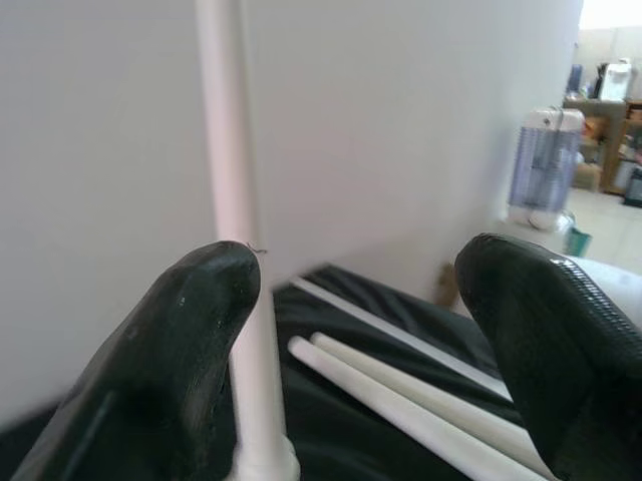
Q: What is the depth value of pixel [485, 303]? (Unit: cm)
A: It's about 8.9cm away.
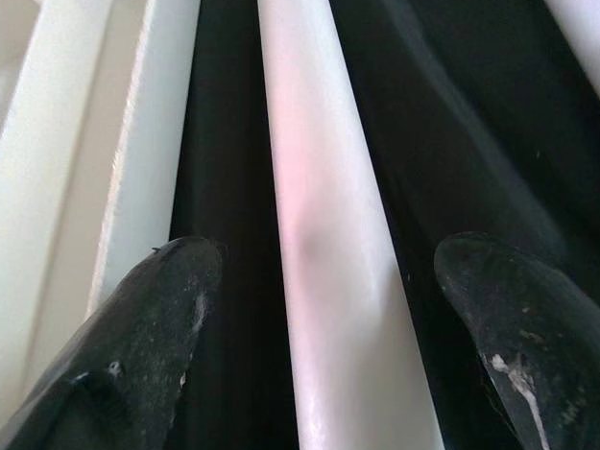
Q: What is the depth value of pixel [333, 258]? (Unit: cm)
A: It's about 10.4cm away.
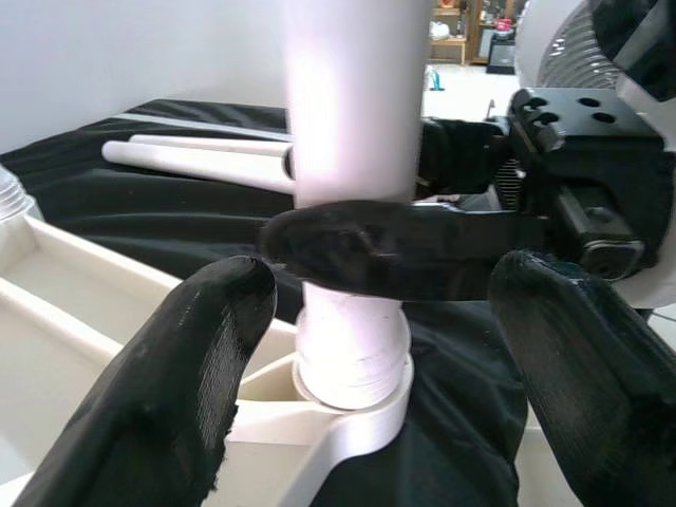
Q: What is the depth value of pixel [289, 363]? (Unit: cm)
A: It's about 19.6cm away.
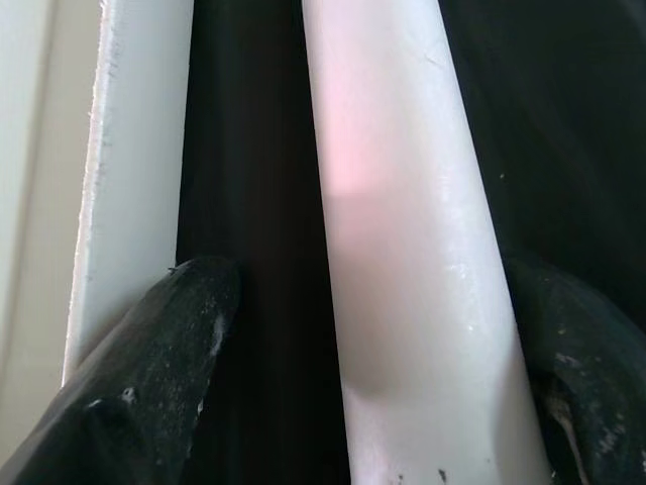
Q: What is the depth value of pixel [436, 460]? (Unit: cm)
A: It's about 6.6cm away.
